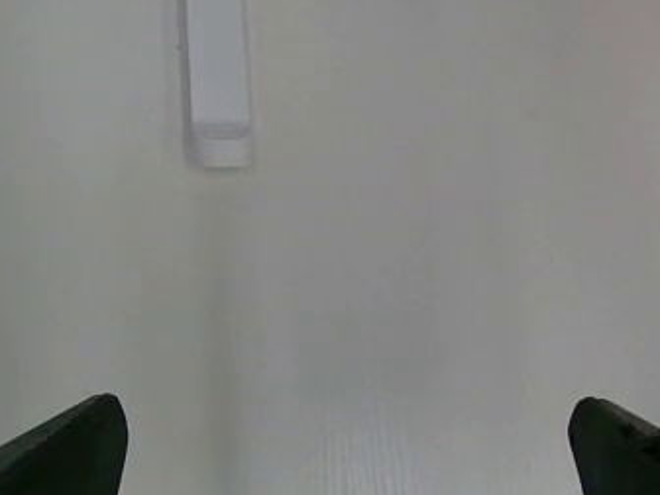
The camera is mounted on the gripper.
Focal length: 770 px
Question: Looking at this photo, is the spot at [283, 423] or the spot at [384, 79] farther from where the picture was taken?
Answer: When the spot at [283, 423] and the spot at [384, 79] are compared by camera distance, the farther is the spot at [384, 79].

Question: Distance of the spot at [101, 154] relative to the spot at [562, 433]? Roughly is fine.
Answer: Measured in 3D, the distance from the spot at [562, 433] to the spot at [101, 154] is 0.28 metres.

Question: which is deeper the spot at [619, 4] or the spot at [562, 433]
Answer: Measured from the camera, the farther of the spot at [619, 4] and the spot at [562, 433] is the spot at [619, 4].

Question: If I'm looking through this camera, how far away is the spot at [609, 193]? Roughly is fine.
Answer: In this image, the depth of the spot at [609, 193] is roughly 0.44 metres.

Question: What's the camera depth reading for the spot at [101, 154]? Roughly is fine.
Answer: From the lens, the spot at [101, 154] is about 0.40 metres away.

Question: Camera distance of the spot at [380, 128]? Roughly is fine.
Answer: The range from the camera to the spot at [380, 128] is 0.43 metres.

